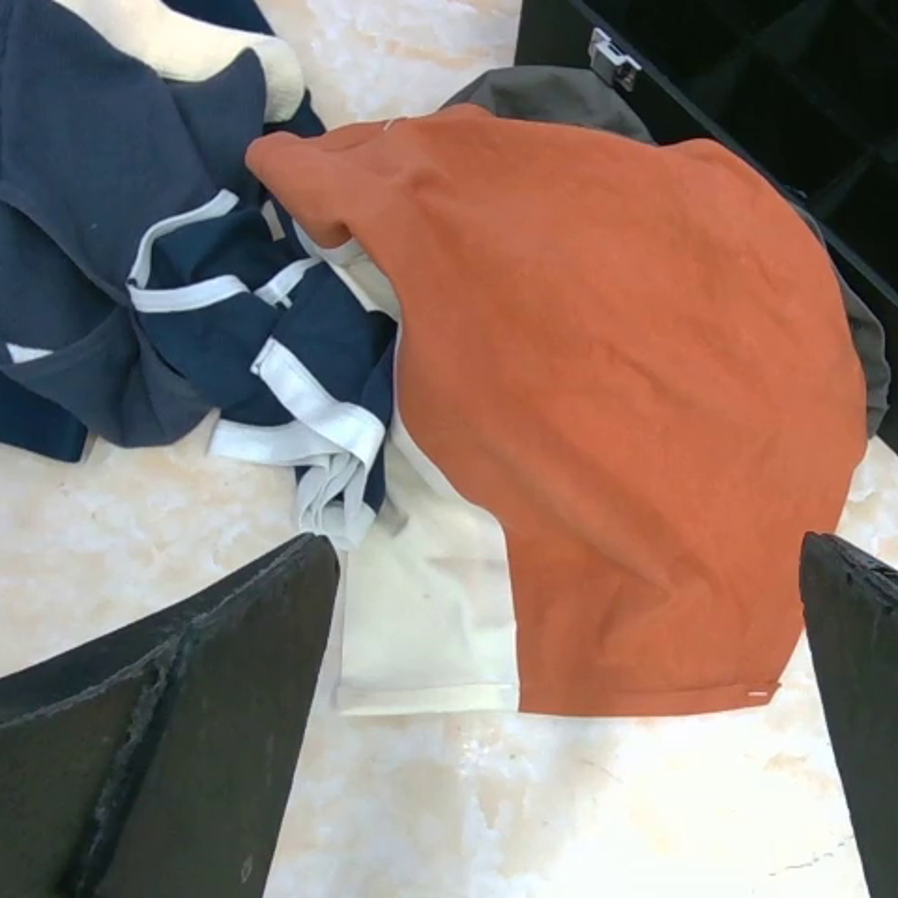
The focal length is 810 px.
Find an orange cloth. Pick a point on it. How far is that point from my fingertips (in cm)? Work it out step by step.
Where the fingertips would meet: pixel (565, 554), depth ≈ 14.9 cm
Orange cloth: pixel (631, 388), depth ≈ 34.0 cm
Ahead = object depth − fingertip depth = 34.0 − 14.9 = 19.1 cm
Right of the fingertips ≈ 2.8 cm
Down from the fingertips ≈ -4.5 cm
Straight-line distance = √(ahead² + right² + down²) = √(19.1² + 2.8² + (-4.5)²) = 19.8 cm
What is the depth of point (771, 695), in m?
0.355
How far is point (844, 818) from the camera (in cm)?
34.6
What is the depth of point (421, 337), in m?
0.303
